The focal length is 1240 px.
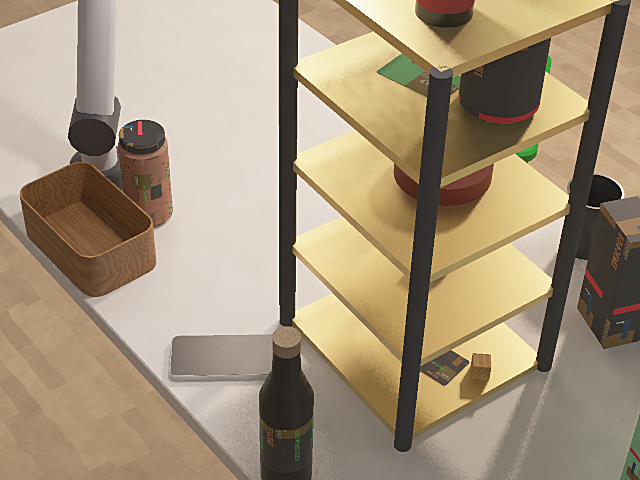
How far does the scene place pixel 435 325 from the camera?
1425 millimetres

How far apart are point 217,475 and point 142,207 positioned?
39.30 inches

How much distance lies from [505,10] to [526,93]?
9.6cm

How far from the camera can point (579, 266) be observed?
1712 millimetres

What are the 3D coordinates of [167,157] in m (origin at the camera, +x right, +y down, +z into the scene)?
(-0.209, -0.113, 1.698)

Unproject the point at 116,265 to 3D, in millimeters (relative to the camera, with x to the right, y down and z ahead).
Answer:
(-269, 34, 1635)

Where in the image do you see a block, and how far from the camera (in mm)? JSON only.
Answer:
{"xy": [480, 366], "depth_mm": 1524}

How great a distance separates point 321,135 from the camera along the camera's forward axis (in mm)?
1920

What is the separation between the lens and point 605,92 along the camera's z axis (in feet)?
4.189

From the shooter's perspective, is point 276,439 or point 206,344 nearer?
point 276,439

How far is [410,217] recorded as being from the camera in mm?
1366

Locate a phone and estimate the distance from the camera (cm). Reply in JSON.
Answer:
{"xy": [220, 357], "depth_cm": 156.3}

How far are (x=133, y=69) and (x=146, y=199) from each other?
405mm

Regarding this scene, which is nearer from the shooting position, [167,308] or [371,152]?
[371,152]

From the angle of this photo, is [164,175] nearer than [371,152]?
No

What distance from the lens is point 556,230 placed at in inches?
69.56

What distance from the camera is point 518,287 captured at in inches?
58.06

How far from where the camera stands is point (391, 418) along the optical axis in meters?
1.490

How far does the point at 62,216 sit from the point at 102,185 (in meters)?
0.078
